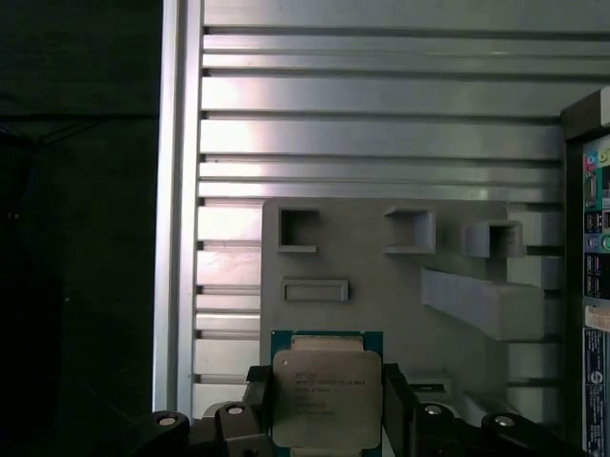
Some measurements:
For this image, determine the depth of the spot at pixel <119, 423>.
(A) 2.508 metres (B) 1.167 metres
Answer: B
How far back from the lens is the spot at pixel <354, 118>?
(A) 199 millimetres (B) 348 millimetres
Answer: B
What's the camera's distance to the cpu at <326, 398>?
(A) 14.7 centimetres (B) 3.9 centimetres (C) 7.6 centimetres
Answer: A
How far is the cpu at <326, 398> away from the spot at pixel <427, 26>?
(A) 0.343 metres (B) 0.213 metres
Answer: A
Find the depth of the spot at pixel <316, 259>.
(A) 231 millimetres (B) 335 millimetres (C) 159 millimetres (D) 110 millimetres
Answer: B
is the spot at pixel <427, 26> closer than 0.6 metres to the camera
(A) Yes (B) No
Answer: A
